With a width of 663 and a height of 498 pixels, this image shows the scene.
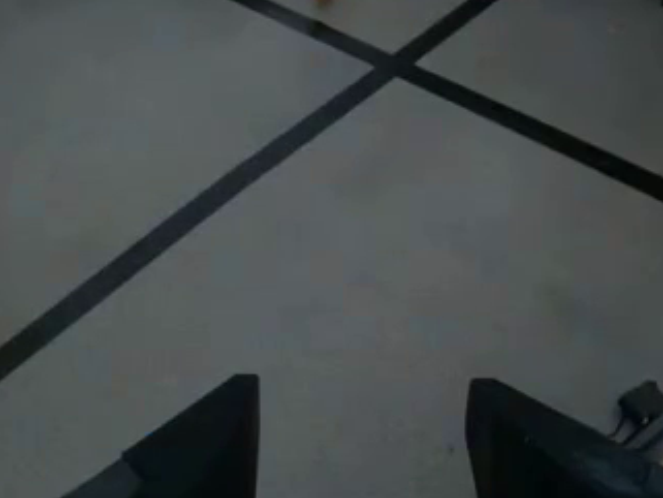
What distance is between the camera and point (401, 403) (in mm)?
964

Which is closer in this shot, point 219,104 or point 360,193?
point 360,193

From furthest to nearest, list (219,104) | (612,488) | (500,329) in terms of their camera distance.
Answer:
(219,104)
(500,329)
(612,488)

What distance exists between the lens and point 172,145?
1.42 m

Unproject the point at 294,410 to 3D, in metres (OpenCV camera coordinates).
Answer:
(-0.056, 0.240, 0.978)

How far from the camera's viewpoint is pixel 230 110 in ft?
4.82

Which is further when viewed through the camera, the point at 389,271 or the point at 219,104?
the point at 219,104

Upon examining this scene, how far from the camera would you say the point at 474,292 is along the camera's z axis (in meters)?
1.08

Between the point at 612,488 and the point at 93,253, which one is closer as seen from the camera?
the point at 612,488

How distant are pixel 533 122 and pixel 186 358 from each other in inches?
31.45

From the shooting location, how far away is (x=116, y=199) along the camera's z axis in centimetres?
132.6

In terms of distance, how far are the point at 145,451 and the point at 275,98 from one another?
145.5 centimetres

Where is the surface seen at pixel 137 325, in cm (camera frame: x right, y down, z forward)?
(-32.7, 12.9, 111.2)

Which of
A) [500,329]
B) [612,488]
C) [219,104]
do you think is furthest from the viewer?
[219,104]

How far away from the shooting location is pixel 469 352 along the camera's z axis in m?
1.01

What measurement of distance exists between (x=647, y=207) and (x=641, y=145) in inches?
6.09

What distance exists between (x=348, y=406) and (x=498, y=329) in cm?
26.2

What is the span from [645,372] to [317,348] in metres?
0.48

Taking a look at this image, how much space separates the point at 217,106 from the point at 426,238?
1.974ft

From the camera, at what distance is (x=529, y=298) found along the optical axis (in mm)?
1058

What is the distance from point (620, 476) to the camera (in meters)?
0.07

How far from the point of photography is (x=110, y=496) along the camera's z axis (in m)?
0.06

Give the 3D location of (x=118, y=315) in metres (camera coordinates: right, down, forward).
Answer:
(-0.364, 0.114, 1.129)
